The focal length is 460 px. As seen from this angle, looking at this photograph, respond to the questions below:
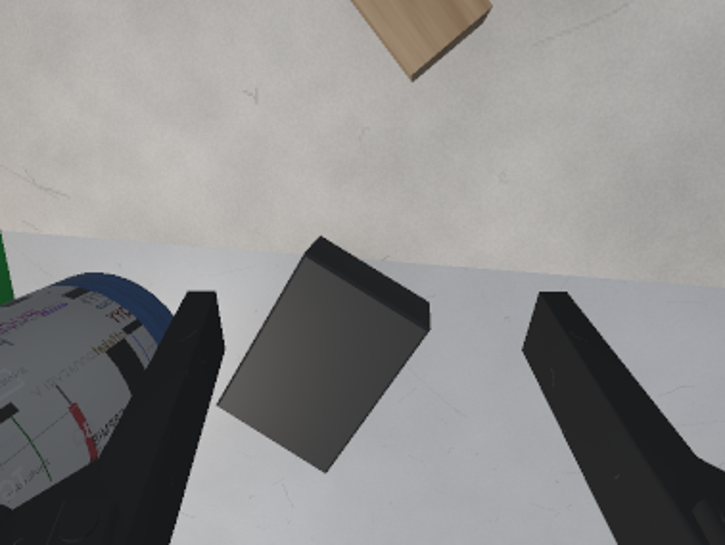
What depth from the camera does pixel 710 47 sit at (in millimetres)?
115

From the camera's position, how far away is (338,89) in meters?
0.127

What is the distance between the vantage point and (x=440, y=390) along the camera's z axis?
153mm

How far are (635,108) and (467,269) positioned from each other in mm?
60

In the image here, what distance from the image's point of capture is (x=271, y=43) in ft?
0.411

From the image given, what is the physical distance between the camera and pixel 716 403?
0.470 feet

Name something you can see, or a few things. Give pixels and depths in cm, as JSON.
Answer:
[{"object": "block", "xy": [327, 354], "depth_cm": 12.7}]

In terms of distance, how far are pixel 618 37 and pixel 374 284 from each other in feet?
0.288

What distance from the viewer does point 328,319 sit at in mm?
124

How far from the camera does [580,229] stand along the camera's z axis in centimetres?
13.1

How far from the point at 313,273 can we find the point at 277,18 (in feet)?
0.235

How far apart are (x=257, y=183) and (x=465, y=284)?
0.230ft

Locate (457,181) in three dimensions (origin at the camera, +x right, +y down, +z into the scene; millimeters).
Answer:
(27, -26, 131)

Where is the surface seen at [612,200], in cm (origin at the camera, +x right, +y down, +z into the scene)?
(6.7, -2.0, 12.8)

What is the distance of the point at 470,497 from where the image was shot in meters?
0.163
